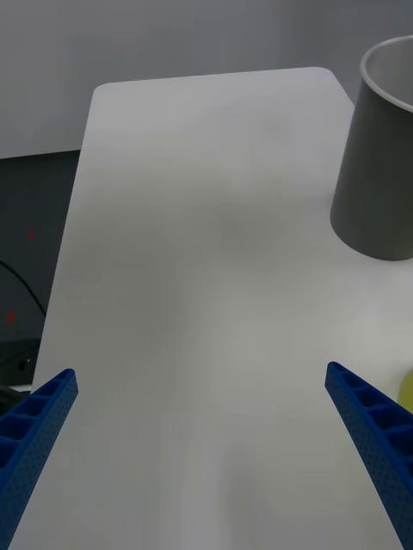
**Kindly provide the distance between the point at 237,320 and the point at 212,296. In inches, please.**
Roughly 2.0 in

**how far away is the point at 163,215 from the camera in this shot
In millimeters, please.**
Roughly 549 mm

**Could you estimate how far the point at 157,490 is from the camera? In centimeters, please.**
Roughly 33.2 cm

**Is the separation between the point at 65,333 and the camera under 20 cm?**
No

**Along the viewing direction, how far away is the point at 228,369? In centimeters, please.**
Roughly 40.5 cm

